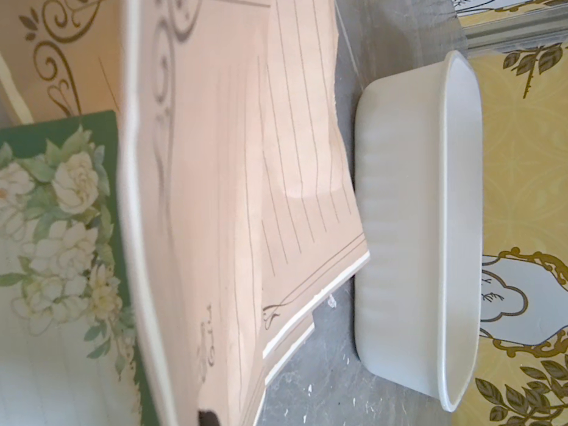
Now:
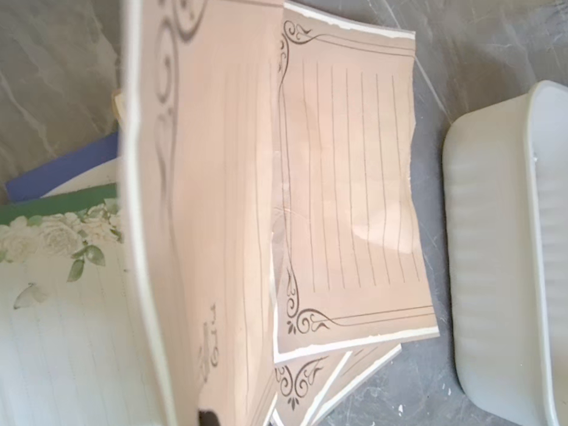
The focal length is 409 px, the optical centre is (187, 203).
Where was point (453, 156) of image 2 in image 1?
[366, 123]
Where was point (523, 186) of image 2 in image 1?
[434, 157]
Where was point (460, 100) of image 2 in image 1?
[370, 64]
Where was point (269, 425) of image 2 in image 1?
out of view
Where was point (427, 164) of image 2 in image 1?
[341, 129]
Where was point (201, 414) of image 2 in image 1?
on the gripper
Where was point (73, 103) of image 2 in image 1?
out of view
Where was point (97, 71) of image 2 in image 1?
out of view
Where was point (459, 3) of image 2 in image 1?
out of view
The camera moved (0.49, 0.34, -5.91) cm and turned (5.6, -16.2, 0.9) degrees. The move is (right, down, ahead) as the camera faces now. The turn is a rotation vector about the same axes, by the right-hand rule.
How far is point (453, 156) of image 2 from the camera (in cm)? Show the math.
Same point in image 1: (366, 123)
Lens distortion: small
Without the rotation = (366, 123) rotated by (-5.6, 16.2, -0.9) degrees = (522, 149)
Parallax in x = 522 - 453 = 69 px
Pixels from centre = 522 - 187 = 335 px
Depth = (focal length × move right - pixels from centre × move ahead) / parallax = (409 × 0.49 - 335 × (-5.91)) / 69 = (200.41 - (-1979.85)) / 69 = 2180.26 / 69 = 31.6 cm
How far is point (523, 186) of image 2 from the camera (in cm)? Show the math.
Same point in image 1: (434, 157)
Lens distortion: small
Without the rotation = (434, 157) rotated by (-5.6, 16.2, -0.9) degrees = (627, 185)
Parallax in x = 627 - 523 = 104 px
Pixels from centre = 627 - 187 = 440 px
Depth = (focal length × move right - pixels from centre × move ahead) / parallax = (409 × 0.49 - 440 × (-5.91)) / 104 = (200.41 - (-2600.4)) / 104 = 2800.81 / 104 = 26.9 cm
